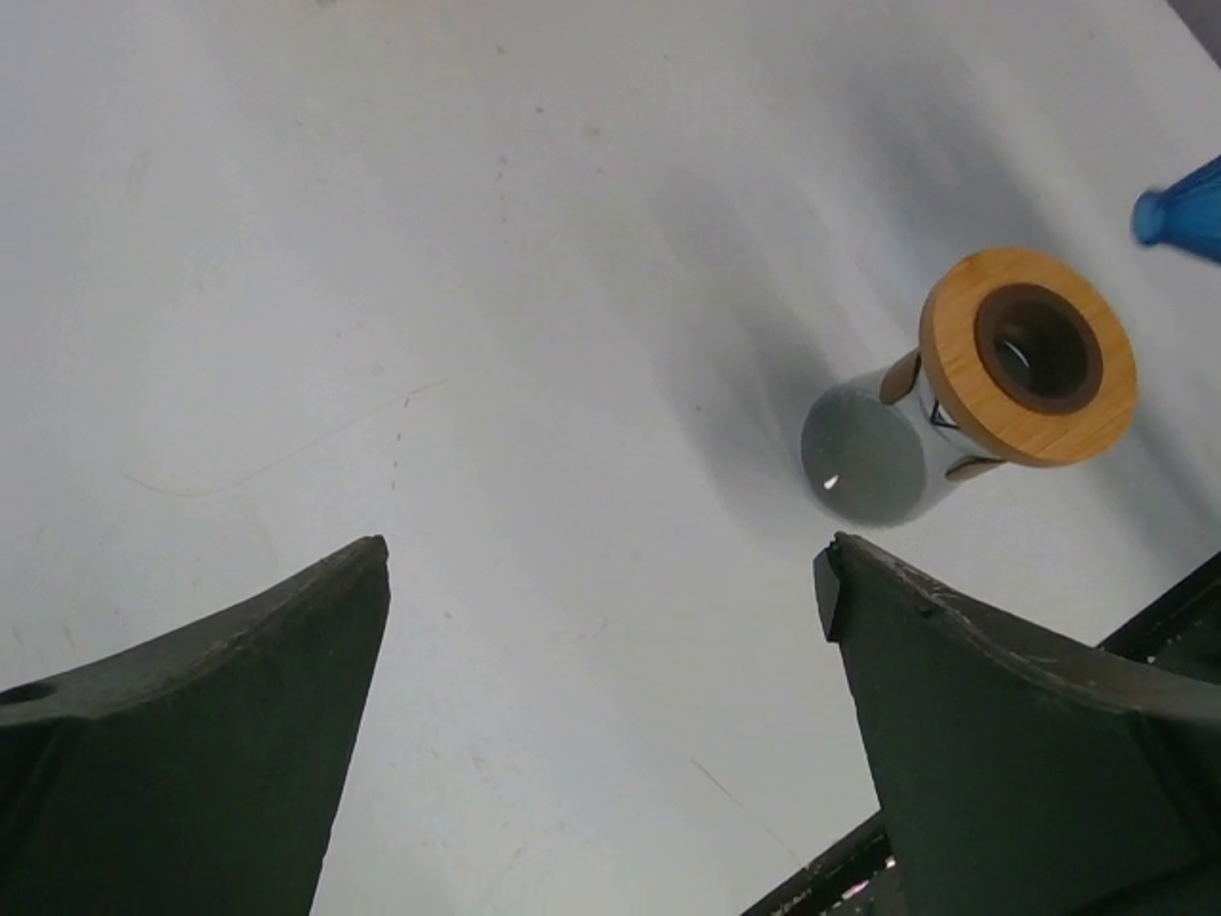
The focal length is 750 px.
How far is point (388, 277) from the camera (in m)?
0.42
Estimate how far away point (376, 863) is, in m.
0.33
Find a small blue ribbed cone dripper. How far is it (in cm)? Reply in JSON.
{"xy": [1179, 218], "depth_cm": 38.2}
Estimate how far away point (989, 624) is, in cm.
9.8
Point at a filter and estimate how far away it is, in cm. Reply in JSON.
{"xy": [1019, 373], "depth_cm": 33.4}
